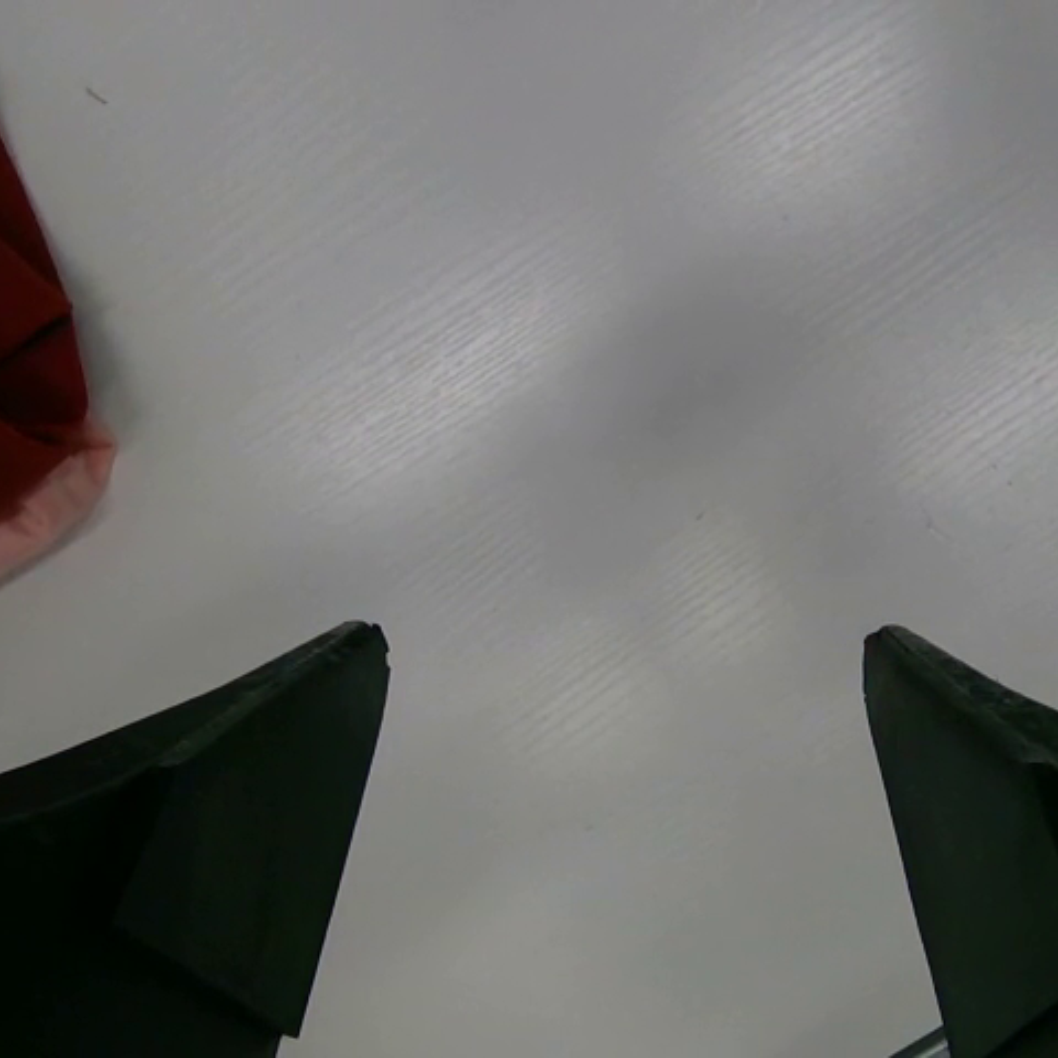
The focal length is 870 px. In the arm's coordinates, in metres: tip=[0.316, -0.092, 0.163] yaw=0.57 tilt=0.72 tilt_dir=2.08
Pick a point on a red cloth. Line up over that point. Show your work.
Red cloth: pixel (18, 402)
Spot straight below the gripper: (620, 513)
Error right in the picture: about -0.177 m
Error up in the picture: about 0.040 m
Picture right, in the arm's axes = (cos(yaw), sin(yaw)) = (cos(0.57), sin(0.57)) = (0.842, 0.540)
Picture up, in the arm's axes = (-sin(yaw), cos(yaw)) = (-0.540, 0.842)
Move = error right * picture right + error up * picture up = -0.177 * (0.842, 0.540) + 0.040 * (-0.540, 0.842) = (-0.171, -0.062) m
New position = tip + move = (0.316, -0.092) + (-0.171, -0.062) = (0.145, -0.154) m
Length of the move = sqrt((-0.171)^2 + (-0.062)^2) = 0.182 m
Lined up before the move (within 0.02 m)? 0.182 >= 0.02, so no
